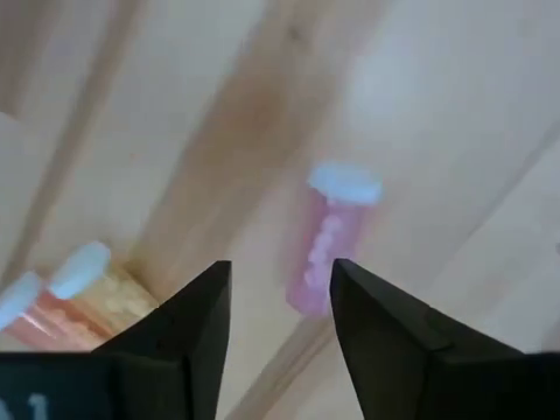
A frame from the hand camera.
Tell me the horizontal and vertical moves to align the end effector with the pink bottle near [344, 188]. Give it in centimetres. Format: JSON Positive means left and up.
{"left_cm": -3.1, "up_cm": 0.9}

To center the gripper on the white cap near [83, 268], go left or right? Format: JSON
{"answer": "left"}

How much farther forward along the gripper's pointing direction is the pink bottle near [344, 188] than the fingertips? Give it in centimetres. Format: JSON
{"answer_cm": 5.9}

